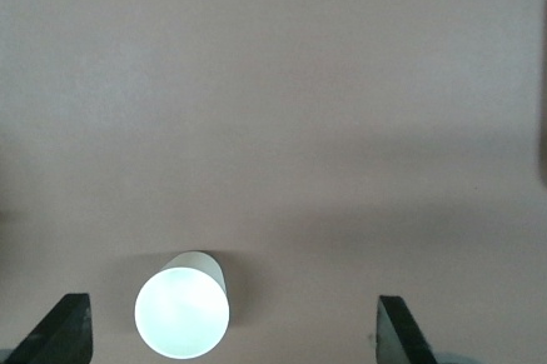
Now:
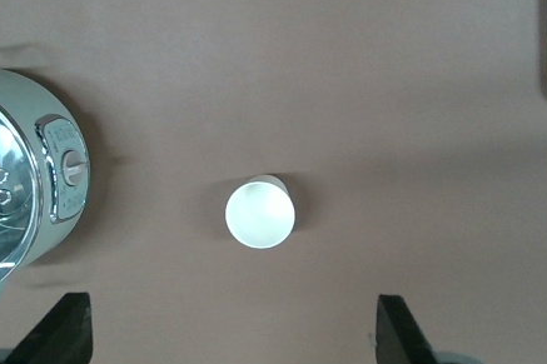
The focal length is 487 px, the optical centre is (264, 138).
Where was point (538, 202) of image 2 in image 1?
[529, 310]
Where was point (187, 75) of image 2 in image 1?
[107, 114]
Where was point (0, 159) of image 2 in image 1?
out of view
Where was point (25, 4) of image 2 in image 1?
out of view
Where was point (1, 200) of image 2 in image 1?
out of view
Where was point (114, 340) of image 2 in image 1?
out of view
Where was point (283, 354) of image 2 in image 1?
out of view
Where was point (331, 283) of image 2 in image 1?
out of view
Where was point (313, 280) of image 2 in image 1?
out of view
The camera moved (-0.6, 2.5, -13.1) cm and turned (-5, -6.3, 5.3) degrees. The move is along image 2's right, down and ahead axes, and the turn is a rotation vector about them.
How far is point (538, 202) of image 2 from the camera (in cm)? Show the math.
Match in image 1: (529, 310)
Lens distortion: small
With the camera's turn undone = (529, 310) rotated by (5, 6.3, -5.3) degrees = (609, 245)
Parallax in x = 609 - 538 = 71 px
Pixels from centre = 609 - 264 = 345 px
Depth = (focal length * move right - pixels from centre * move ahead) / parallax = (487 * (-0.6) - 345 * (-13.1)) / 71 = (-292.2 - (-4519.5)) / 71 = 4227.3 / 71 = 59.5 cm
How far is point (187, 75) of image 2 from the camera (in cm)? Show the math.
Match in image 1: (107, 114)
Lens distortion: small
With the camera's turn undone = (107, 114) rotated by (5, 6.3, -5.3) degrees = (160, 84)
Parallax in x = 160 - 187 = -27 px
Pixels from centre = 160 - 264 = -104 px
Depth = (focal length * move right - pixels from centre * move ahead) / parallax = (487 * (-0.6) - (-104) * (-13.1)) / (-27) = (-292.2 - 1362.4) / (-27) = -1654.6 / (-27) = 61.3 cm
